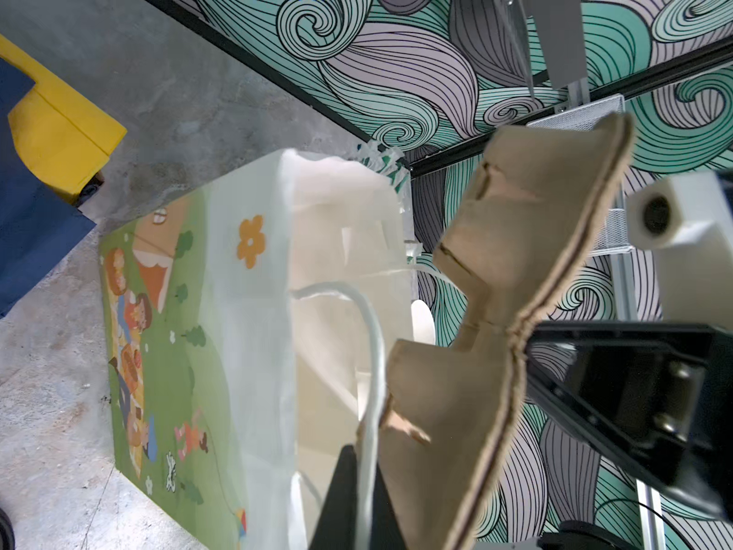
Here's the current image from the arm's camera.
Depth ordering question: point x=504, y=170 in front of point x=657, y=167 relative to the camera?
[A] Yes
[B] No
A
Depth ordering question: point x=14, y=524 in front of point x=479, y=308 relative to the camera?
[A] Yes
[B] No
B
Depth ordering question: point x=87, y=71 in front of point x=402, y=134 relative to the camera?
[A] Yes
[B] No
A
